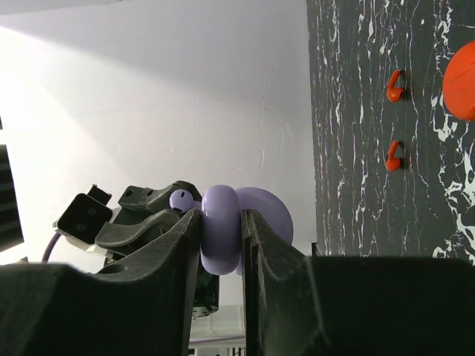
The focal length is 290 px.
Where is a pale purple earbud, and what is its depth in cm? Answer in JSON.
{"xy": [182, 202], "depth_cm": 20.3}
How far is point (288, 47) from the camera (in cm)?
79.8
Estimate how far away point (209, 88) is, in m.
0.828
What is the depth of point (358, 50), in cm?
41.4
